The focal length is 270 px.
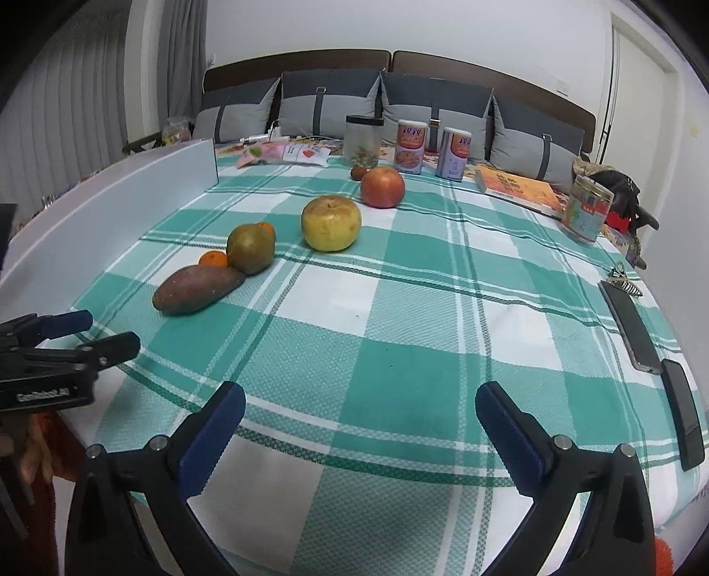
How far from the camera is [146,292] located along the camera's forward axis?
22.4 centimetres

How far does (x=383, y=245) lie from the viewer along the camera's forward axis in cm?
30.3

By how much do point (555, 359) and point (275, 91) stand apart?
175.9cm

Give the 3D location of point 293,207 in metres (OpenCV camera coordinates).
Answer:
(-0.094, -0.140, 0.370)

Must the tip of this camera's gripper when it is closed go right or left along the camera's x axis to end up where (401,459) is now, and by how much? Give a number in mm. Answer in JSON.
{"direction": "right", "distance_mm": 24}

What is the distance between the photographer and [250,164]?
556 mm

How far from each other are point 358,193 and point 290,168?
220 millimetres

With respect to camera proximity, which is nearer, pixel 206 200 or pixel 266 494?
pixel 266 494

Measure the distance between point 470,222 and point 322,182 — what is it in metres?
0.27

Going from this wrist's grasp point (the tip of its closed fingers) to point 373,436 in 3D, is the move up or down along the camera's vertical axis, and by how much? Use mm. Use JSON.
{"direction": "down", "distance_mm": 42}

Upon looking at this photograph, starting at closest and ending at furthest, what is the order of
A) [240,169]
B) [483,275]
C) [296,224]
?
[483,275], [296,224], [240,169]

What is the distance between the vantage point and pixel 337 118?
1.15 meters

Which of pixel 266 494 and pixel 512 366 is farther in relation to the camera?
pixel 512 366

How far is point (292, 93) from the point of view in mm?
1125

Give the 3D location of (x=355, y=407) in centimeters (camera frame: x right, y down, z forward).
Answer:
(-0.2, 6.4, 16.2)

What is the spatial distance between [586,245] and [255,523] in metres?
0.63

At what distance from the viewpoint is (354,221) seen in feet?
0.88

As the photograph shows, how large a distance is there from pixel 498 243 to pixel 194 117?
2.07 m

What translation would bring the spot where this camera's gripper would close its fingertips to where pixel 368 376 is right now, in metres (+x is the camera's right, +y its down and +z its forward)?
(0.005, 0.012, 0.050)

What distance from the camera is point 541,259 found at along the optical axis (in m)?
0.32

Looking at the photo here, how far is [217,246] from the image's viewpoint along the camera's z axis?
0.29m

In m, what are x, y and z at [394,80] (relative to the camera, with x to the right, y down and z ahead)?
(0.183, -1.130, 1.025)

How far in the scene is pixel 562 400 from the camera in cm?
16.3

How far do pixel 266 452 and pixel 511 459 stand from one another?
0.418ft

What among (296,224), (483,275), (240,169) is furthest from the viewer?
(240,169)

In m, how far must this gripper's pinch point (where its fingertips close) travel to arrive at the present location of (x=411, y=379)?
0.06
